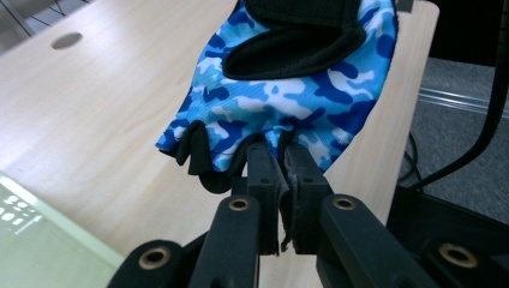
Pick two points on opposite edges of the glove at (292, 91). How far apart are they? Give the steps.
Real span: about 7.1 cm
Edge pixels: (205, 48), (362, 126)
Apparent span = sqrt((362 - 205)^2 + (126 - 48)^2) = 175 px
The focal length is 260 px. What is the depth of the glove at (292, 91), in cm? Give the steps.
Depth = focal length * real span / apparent span = 260 * 7.1 / 175 = 10.5 cm
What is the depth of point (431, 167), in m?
0.87
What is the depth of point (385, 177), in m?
0.21
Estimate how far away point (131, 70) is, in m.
0.35
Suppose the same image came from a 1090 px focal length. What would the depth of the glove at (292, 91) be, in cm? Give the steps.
Depth = focal length * real span / apparent span = 1090 * 7.1 / 175 = 44.2 cm
